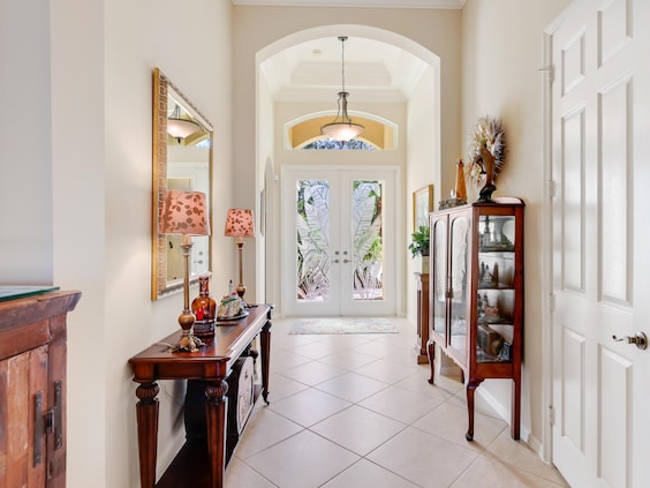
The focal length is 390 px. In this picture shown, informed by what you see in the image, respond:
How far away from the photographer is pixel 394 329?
5.60 metres

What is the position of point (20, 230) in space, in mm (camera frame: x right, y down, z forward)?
(-1059, -49, 1387)

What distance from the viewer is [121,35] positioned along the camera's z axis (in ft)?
5.56

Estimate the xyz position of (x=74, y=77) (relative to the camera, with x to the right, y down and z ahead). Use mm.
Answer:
(-924, -614, 1460)

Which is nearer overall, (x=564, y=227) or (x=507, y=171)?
(x=564, y=227)

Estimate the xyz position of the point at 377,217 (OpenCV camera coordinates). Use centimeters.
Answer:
(89, -45, 646)

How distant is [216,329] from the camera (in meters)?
2.37

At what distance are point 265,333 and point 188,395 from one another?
3.10 feet

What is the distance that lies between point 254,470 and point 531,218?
233 cm

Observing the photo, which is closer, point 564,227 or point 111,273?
point 111,273

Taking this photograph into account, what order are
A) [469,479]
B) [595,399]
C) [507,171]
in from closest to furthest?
[595,399]
[469,479]
[507,171]

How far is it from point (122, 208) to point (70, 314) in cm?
50

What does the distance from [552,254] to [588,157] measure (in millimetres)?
621

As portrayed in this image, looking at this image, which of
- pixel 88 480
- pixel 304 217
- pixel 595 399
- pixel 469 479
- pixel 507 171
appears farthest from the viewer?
pixel 304 217

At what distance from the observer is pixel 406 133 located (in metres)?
6.23

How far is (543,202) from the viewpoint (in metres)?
2.33

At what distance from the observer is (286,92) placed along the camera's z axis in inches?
243

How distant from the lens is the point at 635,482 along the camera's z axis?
157cm

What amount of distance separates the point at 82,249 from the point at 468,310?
224 cm

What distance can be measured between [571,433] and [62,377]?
7.85 ft

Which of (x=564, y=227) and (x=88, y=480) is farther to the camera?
(x=564, y=227)

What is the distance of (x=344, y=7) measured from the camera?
12.1ft

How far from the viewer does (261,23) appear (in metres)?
3.68
